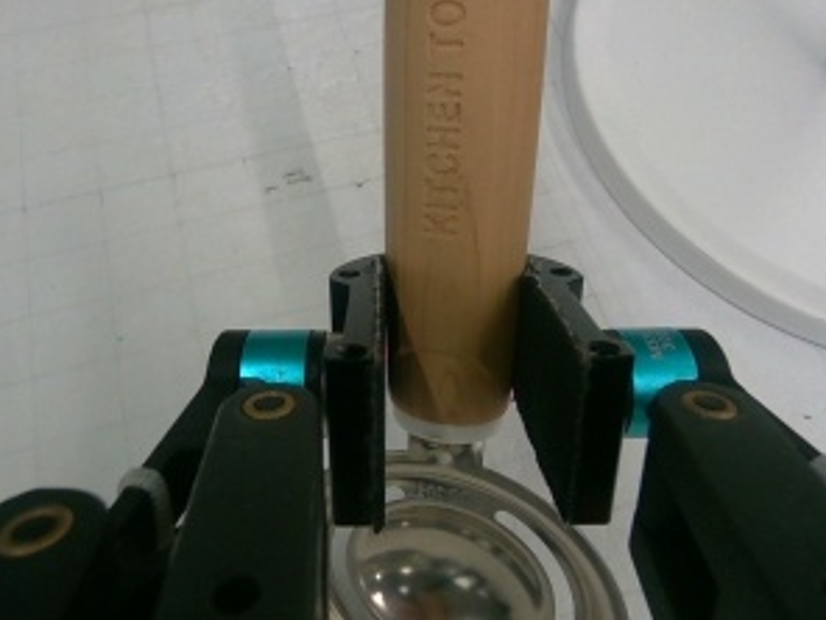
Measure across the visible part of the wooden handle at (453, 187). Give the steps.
Physical size ≈ 2.2 cm
Opposite edges: (386, 187), (531, 187)
Size in the image = 531 - 386 = 145 px
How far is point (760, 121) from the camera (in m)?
0.202
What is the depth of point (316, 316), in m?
0.181
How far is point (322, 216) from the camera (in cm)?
19.6
